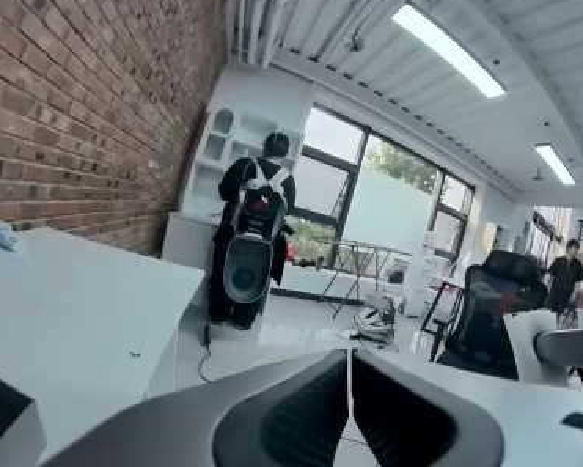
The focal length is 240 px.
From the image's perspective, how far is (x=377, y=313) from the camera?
2.25m

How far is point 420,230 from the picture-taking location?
11.597 ft

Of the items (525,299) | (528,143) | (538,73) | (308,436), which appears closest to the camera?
(308,436)

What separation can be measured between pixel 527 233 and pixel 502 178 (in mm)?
1183

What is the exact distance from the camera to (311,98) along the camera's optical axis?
2.75 metres

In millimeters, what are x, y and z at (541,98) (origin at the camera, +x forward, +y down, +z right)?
(1395, -1444, 2433)

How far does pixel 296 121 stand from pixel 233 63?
1019 mm

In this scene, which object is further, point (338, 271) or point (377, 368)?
point (338, 271)

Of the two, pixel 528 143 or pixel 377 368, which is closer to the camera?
pixel 377 368

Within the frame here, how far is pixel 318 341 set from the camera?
6.384ft

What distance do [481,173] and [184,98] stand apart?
4427 mm

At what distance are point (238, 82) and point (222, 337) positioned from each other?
261.7cm

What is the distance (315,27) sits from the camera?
2.04m

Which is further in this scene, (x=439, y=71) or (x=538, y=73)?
(x=439, y=71)

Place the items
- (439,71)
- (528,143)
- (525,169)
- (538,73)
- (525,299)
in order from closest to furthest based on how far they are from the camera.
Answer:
(525,299) → (538,73) → (439,71) → (528,143) → (525,169)

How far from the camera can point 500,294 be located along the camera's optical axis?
1007 millimetres

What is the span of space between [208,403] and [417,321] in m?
3.34

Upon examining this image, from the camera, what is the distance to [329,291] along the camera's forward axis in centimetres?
299.6

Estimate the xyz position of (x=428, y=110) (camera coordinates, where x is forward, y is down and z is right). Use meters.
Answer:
(2.702, -1.726, 1.800)

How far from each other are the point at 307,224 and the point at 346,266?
31.13 inches

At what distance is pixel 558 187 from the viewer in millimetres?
2604

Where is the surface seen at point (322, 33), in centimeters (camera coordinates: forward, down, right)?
(210.4, -212.5, 23.2)

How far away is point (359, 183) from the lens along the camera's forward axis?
3270mm
